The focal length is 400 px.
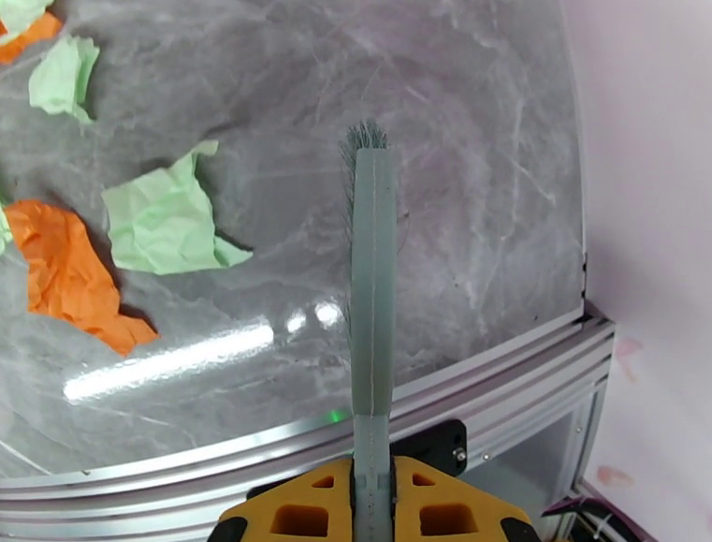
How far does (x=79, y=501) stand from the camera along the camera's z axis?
23.1cm

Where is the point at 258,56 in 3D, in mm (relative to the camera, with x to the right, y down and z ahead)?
(-57, -124, 198)

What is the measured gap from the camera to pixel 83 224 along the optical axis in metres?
0.19

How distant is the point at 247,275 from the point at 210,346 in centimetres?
5.3

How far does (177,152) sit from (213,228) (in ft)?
0.17

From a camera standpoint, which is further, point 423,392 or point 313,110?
point 423,392

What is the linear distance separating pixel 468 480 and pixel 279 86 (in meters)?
0.39

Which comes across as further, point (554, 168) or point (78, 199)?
point (554, 168)

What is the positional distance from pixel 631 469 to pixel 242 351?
1.588 feet

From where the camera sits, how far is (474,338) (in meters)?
0.30

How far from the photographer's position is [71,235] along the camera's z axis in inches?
7.12

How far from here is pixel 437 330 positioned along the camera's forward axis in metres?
0.29

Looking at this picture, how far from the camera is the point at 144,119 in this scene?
187 millimetres

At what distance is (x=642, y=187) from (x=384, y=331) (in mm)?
348

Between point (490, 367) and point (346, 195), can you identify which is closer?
point (346, 195)

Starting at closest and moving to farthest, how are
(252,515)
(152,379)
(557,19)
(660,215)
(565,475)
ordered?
(252,515), (152,379), (557,19), (660,215), (565,475)

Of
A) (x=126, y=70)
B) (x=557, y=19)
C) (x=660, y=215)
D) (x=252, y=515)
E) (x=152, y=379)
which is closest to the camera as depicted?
(x=252, y=515)

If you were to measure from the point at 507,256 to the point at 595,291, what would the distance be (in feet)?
0.60

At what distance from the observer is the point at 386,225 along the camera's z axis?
0.09 meters

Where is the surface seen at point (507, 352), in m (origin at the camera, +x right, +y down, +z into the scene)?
(0.131, 0.070, 0.320)

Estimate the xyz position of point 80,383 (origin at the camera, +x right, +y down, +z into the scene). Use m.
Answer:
(-0.191, 0.076, 0.211)

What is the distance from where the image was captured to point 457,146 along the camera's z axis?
0.25 metres

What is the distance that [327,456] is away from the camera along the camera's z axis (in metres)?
0.29
